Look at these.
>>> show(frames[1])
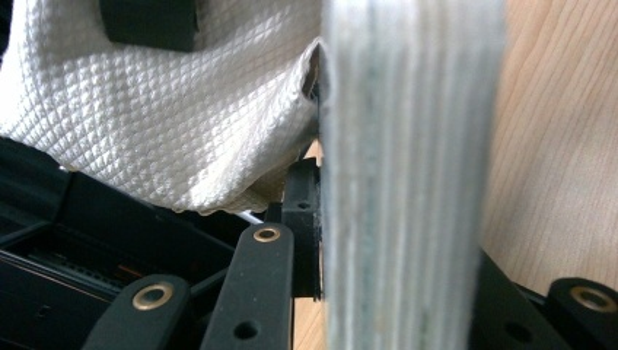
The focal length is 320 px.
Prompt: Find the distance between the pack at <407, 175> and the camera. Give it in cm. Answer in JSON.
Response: {"result_cm": 4.8}

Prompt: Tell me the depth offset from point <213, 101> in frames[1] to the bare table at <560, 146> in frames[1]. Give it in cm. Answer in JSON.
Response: {"result_cm": 8.8}

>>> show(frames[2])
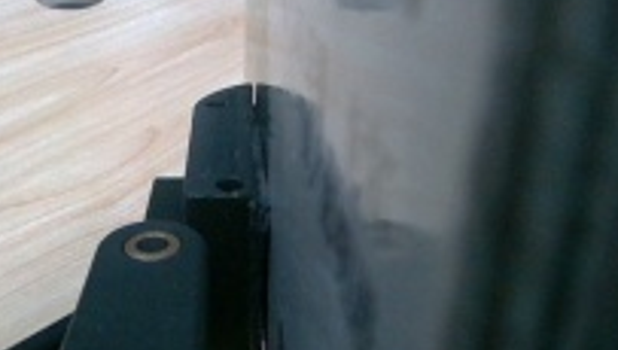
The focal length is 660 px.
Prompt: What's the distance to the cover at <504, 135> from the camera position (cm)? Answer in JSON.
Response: {"result_cm": 3.9}

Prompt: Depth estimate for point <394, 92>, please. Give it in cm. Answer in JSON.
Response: {"result_cm": 5.0}

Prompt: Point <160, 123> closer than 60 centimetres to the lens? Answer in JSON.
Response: {"result": true}

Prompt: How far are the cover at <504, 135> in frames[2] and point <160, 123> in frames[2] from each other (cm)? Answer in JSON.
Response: {"result_cm": 32.0}

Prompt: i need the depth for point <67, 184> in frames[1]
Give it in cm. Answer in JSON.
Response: {"result_cm": 151.1}

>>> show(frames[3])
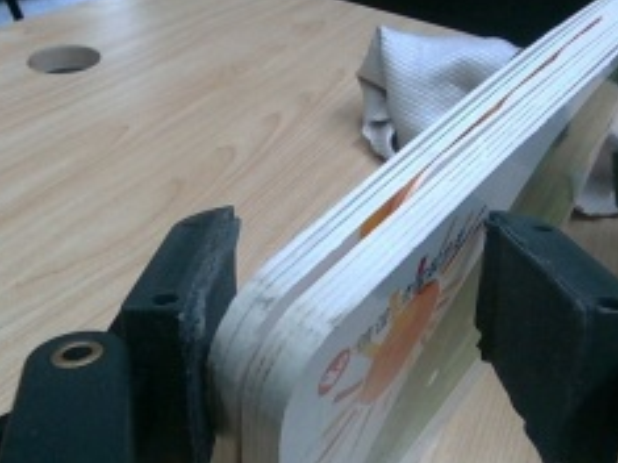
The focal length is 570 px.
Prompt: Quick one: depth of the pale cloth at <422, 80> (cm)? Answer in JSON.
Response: {"result_cm": 31.4}

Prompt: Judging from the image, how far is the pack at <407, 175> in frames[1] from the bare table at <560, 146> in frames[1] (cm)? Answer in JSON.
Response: {"result_cm": 20.3}

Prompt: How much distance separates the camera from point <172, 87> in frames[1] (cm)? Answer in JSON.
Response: {"result_cm": 10.0}

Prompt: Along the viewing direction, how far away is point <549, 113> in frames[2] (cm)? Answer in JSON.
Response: {"result_cm": 3.8}

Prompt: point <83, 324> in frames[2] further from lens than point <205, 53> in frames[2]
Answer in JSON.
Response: {"result": false}

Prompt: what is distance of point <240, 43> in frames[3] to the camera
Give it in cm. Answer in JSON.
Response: {"result_cm": 44.7}

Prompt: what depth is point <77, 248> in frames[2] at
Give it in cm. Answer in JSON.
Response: {"result_cm": 27.0}

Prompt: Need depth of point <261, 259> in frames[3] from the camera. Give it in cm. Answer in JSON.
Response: {"result_cm": 25.7}

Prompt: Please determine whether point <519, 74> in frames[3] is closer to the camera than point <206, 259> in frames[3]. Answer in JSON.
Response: {"result": false}

